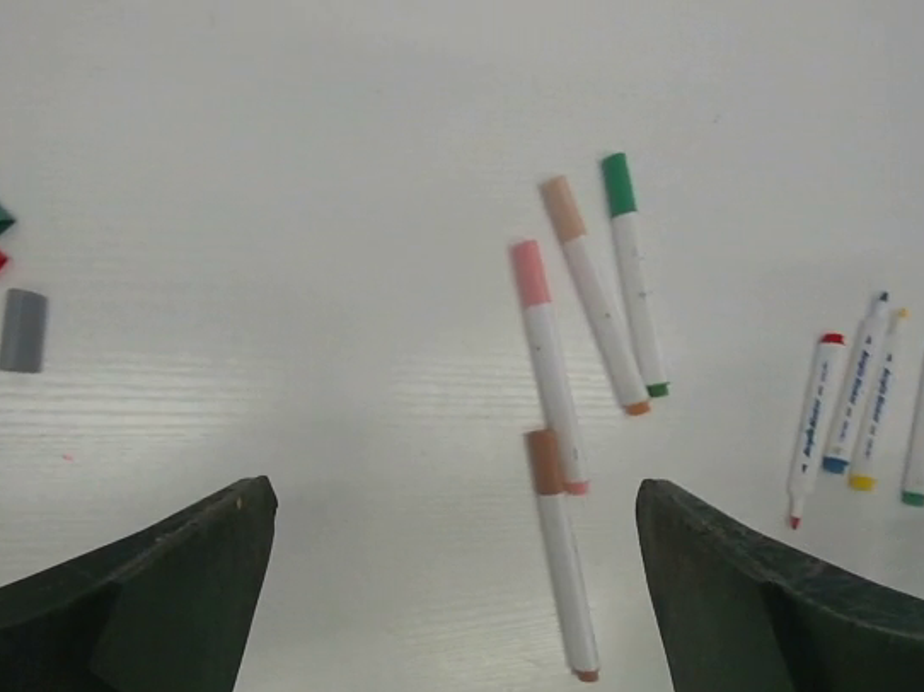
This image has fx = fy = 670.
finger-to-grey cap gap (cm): 20
